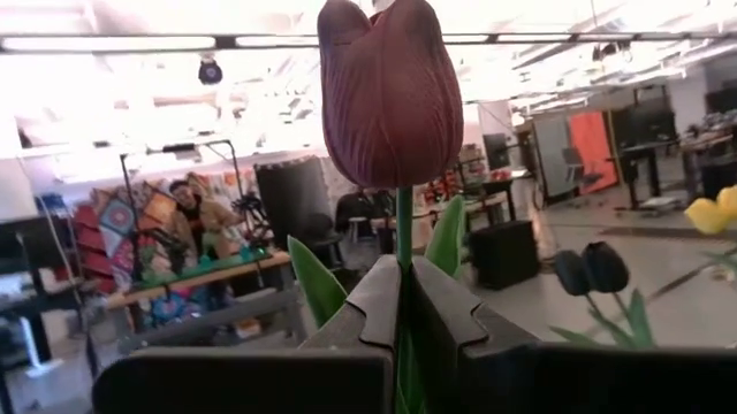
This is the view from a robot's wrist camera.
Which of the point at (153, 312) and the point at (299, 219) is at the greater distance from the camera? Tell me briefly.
The point at (299, 219).
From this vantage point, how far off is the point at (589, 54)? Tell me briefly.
The depth is 502 centimeters.
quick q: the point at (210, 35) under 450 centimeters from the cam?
Yes.
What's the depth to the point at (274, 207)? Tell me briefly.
Around 505 centimeters.
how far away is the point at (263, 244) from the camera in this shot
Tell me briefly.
About 330 centimeters.
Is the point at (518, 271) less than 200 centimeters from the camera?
No.
